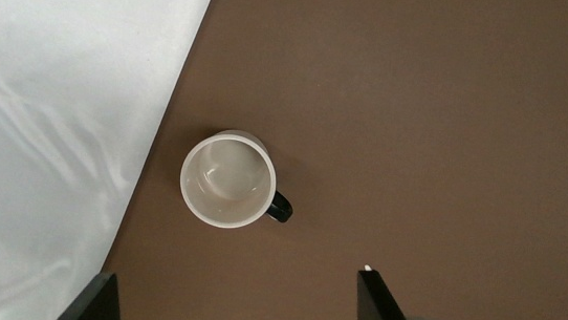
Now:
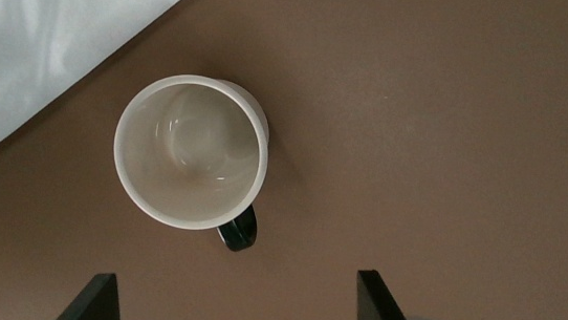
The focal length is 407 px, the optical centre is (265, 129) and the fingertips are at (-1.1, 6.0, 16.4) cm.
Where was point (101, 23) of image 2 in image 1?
[131, 142]
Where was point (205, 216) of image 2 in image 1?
[255, 211]
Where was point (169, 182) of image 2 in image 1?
[225, 208]
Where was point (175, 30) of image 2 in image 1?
[176, 120]
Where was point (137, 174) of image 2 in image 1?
[207, 211]
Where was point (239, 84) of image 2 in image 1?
[231, 128]
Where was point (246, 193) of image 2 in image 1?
[270, 188]
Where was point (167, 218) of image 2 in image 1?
[237, 223]
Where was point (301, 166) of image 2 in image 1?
[294, 153]
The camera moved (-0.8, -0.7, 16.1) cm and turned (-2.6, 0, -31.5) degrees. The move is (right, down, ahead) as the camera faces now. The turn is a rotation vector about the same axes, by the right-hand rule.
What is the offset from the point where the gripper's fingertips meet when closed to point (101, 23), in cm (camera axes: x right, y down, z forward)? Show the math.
Match in image 1: (131, 142)
Lens distortion: small
Without the rotation = (131, 142) rotated by (2.6, 0, 31.5) degrees = (148, 52)
Parallax in x = 148 - 101 = 47 px
Pixels from centre = 148 - 265 = -117 px
Depth = (focal length * move right - pixels from centre * move ahead) / parallax = (407 * (-0.8) - (-117) * 16.1) / 47 = (-325.6 - (-1883.7)) / 47 = 1558.1 / 47 = 33.2 cm
Right of the camera = (x - centre x) * depth / focal length = (101 - 265) * 33.2 / 407 = -13.4 cm
Down from the camera = (y - centre y) * depth / focal length = (23 - 129) * 33.2 / 407 = -8.6 cm
Offset = (right, down, depth) - fingertips = (-13.4, -8.6, 33.2) - (-1.1, 6.0, 16.4) = (-12.3, -14.6, 16.8) cm
Between the fingers? no
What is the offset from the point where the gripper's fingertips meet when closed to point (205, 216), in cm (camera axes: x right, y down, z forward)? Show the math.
Match in image 1: (255, 211)
Lens distortion: small
Without the rotation = (255, 211) rotated by (2.6, 0, 31.5) degrees = (219, 176)
Parallax in y = 176 - 216 = -40 px
Pixels from centre = 176 - 129 = 47 px
Depth = (focal length * move down - pixels from centre * move ahead) / parallax = (407 * (-0.7) - 47 * 16.1) / (-40) = (-284.9 - 756.7) / (-40) = -1041.6 / (-40) = 26.0 cm
Right of the camera = (x - centre x) * depth / focal length = (205 - 265) * 26.0 / 407 = -3.8 cm
Down from the camera = (y - centre y) * depth / focal length = (216 - 129) * 26.0 / 407 = 5.6 cm
Offset = (right, down, depth) - fingertips = (-3.8, 5.6, 26.0) - (-1.1, 6.0, 16.4) = (-2.7, -0.4, 9.6) cm
Between the fingers? no
